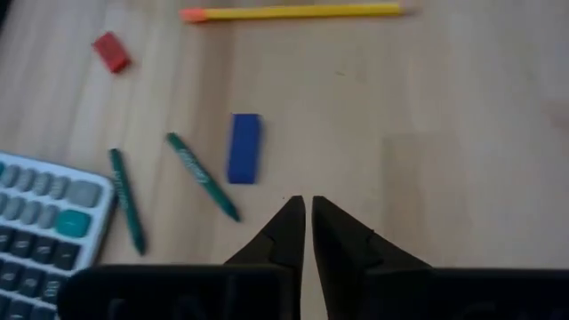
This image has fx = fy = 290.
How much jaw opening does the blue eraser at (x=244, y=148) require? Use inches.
0.9 in

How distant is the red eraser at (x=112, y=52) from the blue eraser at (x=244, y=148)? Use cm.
16.4 cm

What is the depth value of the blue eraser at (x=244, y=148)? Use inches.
7.8 in

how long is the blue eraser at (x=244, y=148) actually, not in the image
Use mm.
50 mm

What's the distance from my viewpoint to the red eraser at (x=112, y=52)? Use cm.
25.4 cm

